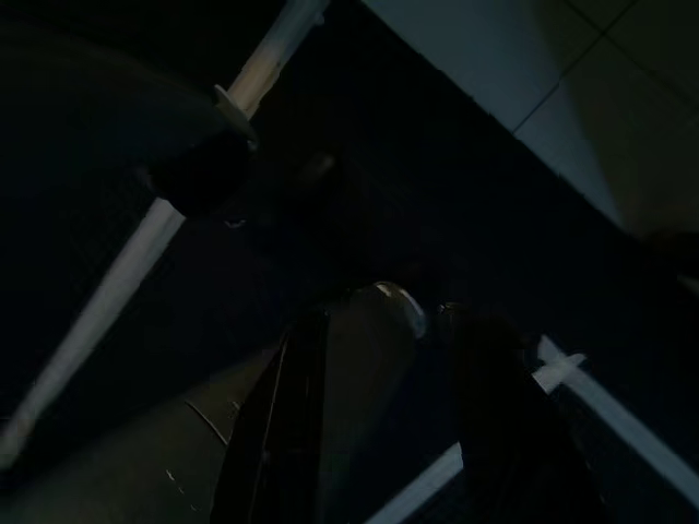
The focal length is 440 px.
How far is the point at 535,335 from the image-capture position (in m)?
0.671

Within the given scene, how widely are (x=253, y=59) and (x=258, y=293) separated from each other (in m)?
0.398

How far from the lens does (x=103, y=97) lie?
8.74 inches

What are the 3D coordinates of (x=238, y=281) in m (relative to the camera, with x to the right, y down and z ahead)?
(-0.197, 0.046, 0.785)

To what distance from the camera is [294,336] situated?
9.7 cm

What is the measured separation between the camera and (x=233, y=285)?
790mm

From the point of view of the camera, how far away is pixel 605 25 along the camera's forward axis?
0.633 m

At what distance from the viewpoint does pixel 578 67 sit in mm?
643

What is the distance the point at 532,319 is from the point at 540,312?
15 mm

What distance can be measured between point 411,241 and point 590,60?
14.59 inches

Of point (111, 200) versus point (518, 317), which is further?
point (111, 200)

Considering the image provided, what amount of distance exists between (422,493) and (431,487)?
0.021m

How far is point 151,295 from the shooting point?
833 mm

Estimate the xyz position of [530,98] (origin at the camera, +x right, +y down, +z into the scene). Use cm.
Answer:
(27.1, -23.5, 65.8)

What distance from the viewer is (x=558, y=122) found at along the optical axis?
652mm

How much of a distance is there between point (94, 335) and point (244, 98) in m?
0.548

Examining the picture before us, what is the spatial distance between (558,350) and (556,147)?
1.002ft

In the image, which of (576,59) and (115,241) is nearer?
(576,59)

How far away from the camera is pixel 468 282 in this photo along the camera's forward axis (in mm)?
691

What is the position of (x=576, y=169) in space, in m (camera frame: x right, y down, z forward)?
(0.336, -0.127, 0.649)
